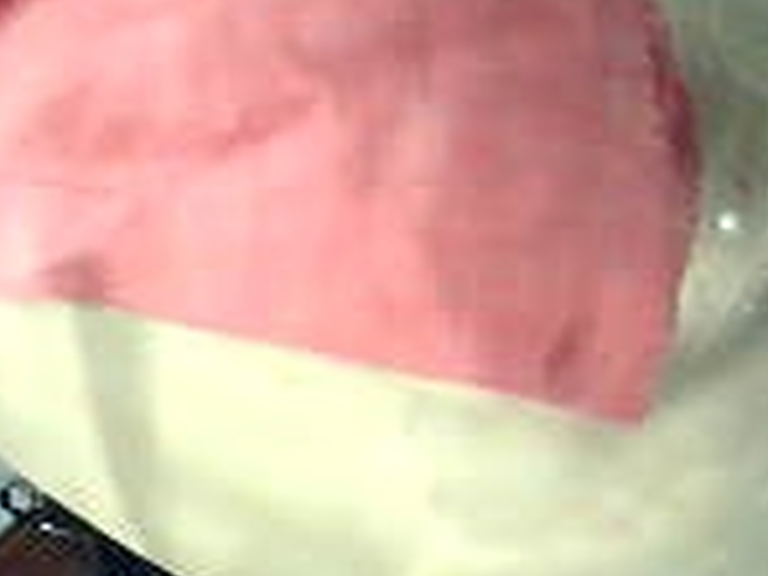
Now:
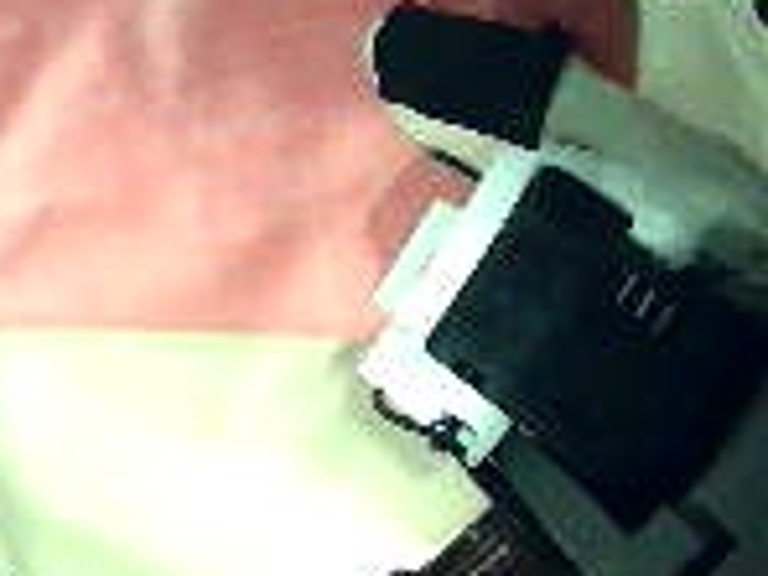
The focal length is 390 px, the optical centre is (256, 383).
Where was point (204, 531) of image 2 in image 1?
[360, 473]
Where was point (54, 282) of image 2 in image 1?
[220, 215]
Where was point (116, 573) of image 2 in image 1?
[250, 525]
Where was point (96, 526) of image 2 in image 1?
[236, 475]
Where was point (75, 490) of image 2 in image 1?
[219, 437]
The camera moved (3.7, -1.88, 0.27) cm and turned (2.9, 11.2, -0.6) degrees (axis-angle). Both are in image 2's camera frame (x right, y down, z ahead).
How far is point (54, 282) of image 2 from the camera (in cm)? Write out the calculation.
Same point in image 1: (220, 215)
Lens distortion: too large to triangulate
Estimated depth ≈ 13.8 cm
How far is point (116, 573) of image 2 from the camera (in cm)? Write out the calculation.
Same point in image 1: (250, 525)
Lens distortion: too large to triangulate
Estimated depth ≈ 21.9 cm
